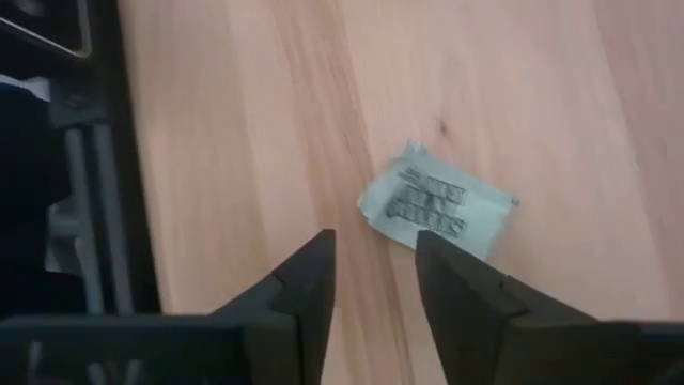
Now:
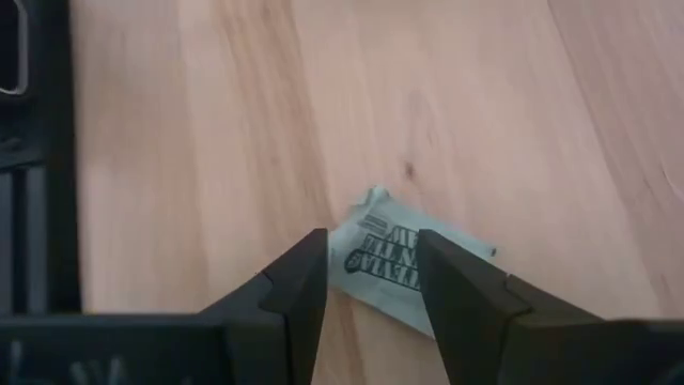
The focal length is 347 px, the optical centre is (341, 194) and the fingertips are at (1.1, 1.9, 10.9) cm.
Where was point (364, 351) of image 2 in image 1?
[400, 289]
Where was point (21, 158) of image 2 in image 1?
[87, 116]
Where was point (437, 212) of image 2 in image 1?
[467, 165]
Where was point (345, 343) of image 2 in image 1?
[384, 280]
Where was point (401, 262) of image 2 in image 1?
[434, 210]
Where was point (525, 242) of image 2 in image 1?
[543, 194]
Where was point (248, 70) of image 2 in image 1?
[291, 29]
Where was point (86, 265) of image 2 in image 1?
[153, 214]
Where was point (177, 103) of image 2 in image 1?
[225, 61]
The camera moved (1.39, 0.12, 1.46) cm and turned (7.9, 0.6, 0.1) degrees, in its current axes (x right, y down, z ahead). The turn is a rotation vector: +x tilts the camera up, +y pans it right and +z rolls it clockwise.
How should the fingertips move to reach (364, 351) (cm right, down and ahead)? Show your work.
In image 1: (400, 289)
Lens distortion: small
Corrected for the turn = (400, 289) rotated by (-7.9, -0.6, -0.1) degrees = (399, 342)
Shift in x = 399 − 364 = 35 px
Pixels from centre = 399 − 341 = 58 px
Depth = (focal length × move right − pixels from centre × move ahead) / shift = (347 × 1.39 − 58 × 1.46) / 35 = (482.33 − 84.68) / 35 = 397.65 / 35 = 11.4 cm
Right of the camera = (x − centre x) × depth / focal length = (364 − 341) × 11.4 / 347 = 0.8 cm
Down from the camera = (y − centre y) × depth / focal length = (351 − 194) × 11.4 / 347 = 5.2 cm
Offset = (right, down, depth) − fingertips = (0.8, 5.2, 11.4) − (1.1, 1.9, 10.9) = (-0.3, 3.3, 0.5) cm
Would the fingertips close on that exact spot? no
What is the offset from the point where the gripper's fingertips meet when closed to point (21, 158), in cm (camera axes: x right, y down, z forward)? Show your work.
In image 1: (87, 116)
Lens distortion: small
Corrected for the turn = (87, 116) rotated by (-7.9, -0.6, -0.1) degrees = (87, 165)
Shift in x = 87 − 21 = 66 px
Pixels from centre = 87 − 341 = -254 px
Depth = (focal length × move right − pixels from centre × move ahead) / shift = (347 × 1.39 − (-254) × 1.46) / 66 = (482.33 − (-370.84)) / 66 = 853.17 / 66 = 12.9 cm
Right of the camera = (x − centre x) × depth / focal length = (21 − 341) × 12.9 / 347 = -11.9 cm
Down from the camera = (y − centre y) × depth / focal length = (158 − 194) × 12.9 / 347 = -1.3 cm
Offset = (right, down, depth) − fingertips = (-11.9, -1.3, 12.9) − (1.1, 1.9, 10.9) = (-13.0, -3.2, 2.0) cm
Would the fingertips close on that exact spot? no
